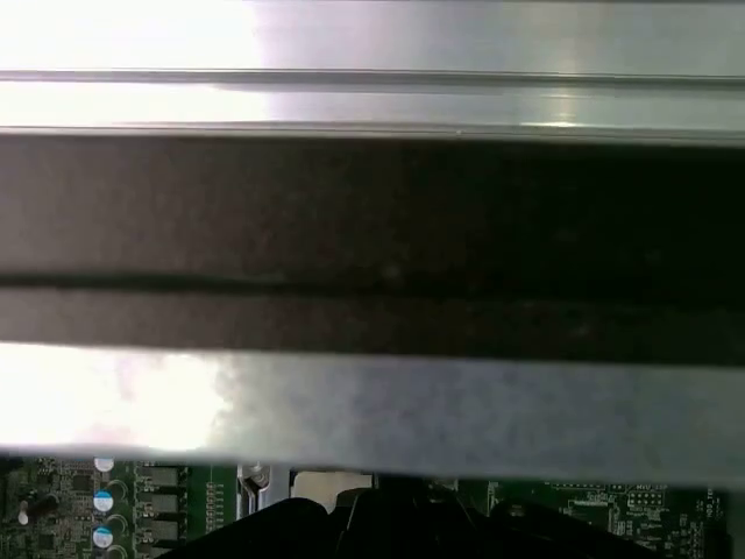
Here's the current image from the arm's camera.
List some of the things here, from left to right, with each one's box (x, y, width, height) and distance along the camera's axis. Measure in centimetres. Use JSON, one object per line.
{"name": "green circuit board", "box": [0, 458, 236, 101], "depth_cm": 17.9}
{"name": "green circuit board", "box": [456, 480, 270, 79], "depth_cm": 17.2}

